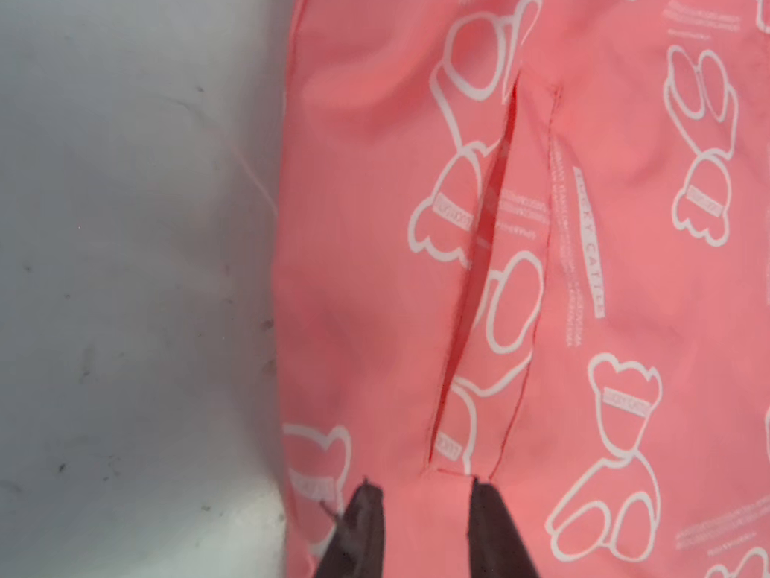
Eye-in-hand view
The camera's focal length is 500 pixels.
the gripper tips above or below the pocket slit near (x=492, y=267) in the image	below
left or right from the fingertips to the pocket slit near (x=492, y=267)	right
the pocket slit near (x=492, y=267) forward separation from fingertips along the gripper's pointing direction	5 cm
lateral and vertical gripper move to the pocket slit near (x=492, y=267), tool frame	1 cm to the right, 2 cm up
